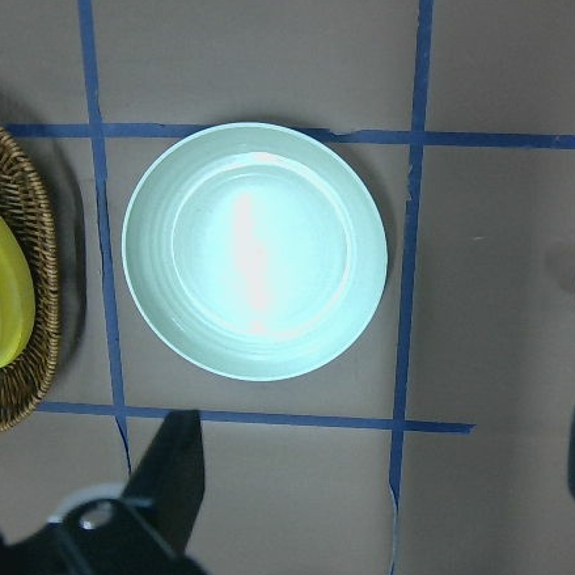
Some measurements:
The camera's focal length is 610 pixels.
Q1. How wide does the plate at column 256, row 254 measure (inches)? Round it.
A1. 8

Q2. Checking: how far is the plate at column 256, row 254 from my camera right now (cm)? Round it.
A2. 47

